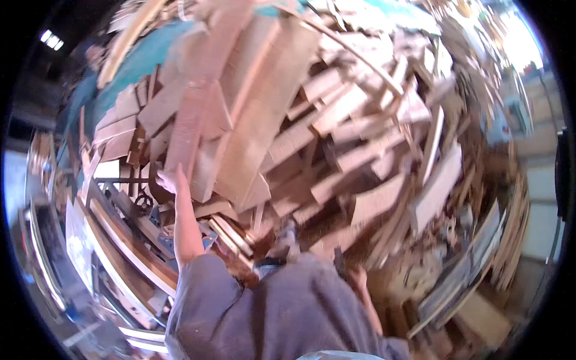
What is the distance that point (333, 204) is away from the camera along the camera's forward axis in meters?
1.289

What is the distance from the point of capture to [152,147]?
926 mm

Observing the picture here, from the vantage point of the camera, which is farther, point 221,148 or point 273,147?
point 273,147

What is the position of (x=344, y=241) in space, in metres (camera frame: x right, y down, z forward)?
(0.368, 0.443, 1.113)

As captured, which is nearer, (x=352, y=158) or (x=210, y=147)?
(x=210, y=147)

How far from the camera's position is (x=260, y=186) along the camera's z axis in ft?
2.830

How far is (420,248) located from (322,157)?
114.0cm

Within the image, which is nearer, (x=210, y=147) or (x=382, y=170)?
(x=210, y=147)

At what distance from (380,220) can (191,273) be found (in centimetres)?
135.1

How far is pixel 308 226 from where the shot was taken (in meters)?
1.323

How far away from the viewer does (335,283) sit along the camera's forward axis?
0.382 m

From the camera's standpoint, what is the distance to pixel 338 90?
3.030 feet

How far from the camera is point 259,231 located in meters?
1.349

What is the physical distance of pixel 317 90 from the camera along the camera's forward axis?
0.935 meters

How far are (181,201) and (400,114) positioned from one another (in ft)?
3.435

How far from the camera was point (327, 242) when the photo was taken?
108.3cm

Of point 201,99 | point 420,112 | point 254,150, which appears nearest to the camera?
point 201,99

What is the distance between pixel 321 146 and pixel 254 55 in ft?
2.279

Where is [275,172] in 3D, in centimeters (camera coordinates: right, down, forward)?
(-8.8, -0.6, 124.7)

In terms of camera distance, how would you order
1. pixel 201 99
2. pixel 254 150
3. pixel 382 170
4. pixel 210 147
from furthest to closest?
pixel 382 170, pixel 254 150, pixel 210 147, pixel 201 99

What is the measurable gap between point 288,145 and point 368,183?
66.4 cm

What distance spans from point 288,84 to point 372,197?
0.781 meters

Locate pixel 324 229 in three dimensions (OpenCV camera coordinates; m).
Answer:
(0.267, 0.406, 1.286)
